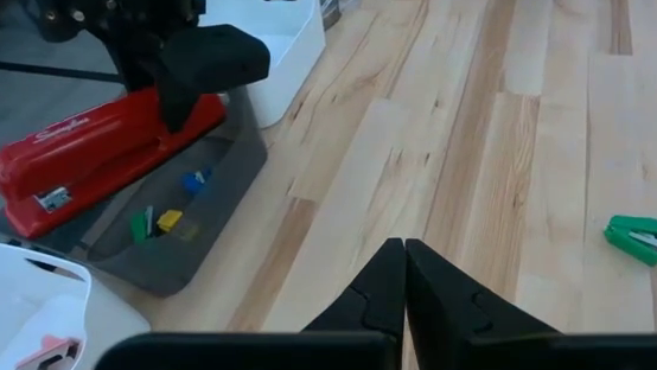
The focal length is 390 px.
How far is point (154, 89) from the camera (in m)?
0.301
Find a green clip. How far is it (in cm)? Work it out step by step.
Position in the image: (637, 235)
Endpoints: (628, 252), (647, 218)
Span in the image = √((647 - 628)² + (252 - 218)²) = 39 px
Real span ≈ 2.9 cm
Distance from the camera = focal length × real span / span in the image = 390 × 2.9 / 39 = 29.0 cm
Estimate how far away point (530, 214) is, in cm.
31.5
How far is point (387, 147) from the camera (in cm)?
38.4
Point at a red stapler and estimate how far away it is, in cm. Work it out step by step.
Position in the image: (63, 167)
Endpoints: (90, 110), (127, 184)
Span in the image = √((127 - 90)² + (184 - 110)²) = 83 px
Real span ≈ 5.9 cm
Distance from the camera = focal length × real span / span in the image = 390 × 5.9 / 83 = 27.7 cm
